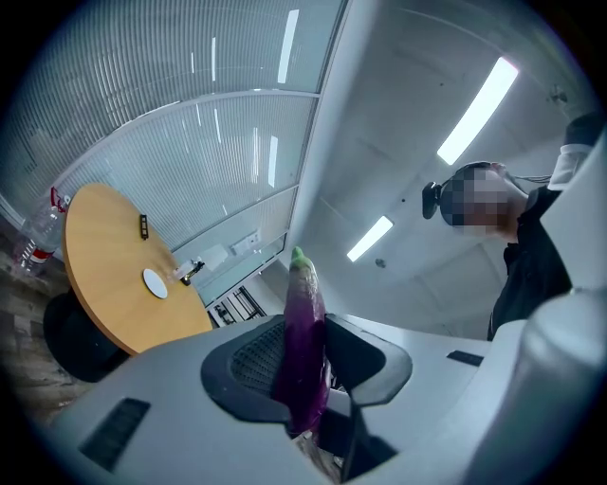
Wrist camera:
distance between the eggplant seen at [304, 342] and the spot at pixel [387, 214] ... 8.9ft
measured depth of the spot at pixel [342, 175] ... 7.9ft
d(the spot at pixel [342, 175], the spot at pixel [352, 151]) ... 1.5ft
